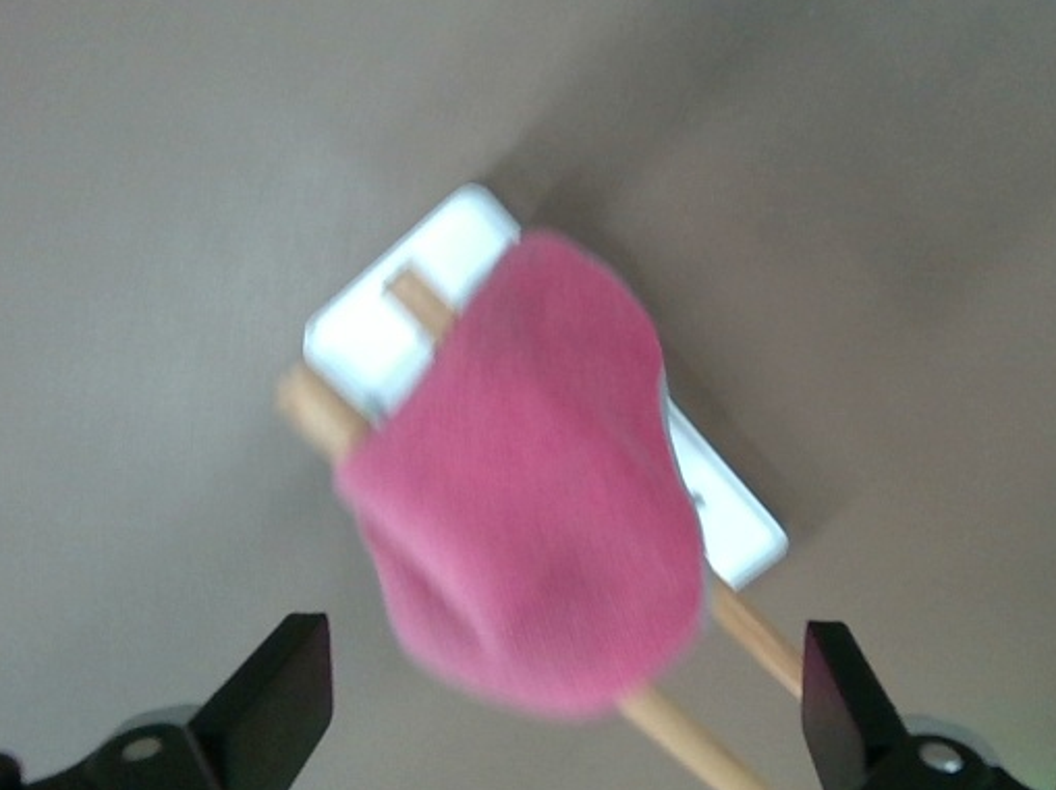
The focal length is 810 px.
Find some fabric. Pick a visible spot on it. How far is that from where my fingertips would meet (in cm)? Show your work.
Where the fingertips would meet: at (568, 667), depth ≈ 16.4 cm
Fabric: at (521, 504), depth ≈ 24.5 cm
Ahead = object depth - fingertip depth = 24.5 - 16.4 = 8.1 cm
Right of the fingertips ≈ -1.9 cm
Down from the fingertips ≈ -1.9 cm
Distance = √(ahead² + right² + down²) = √(8.1² + (-1.9)² + (-1.9)²) = 8.5 cm
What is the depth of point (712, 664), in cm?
44.1
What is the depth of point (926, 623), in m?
0.450
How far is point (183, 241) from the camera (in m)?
0.334
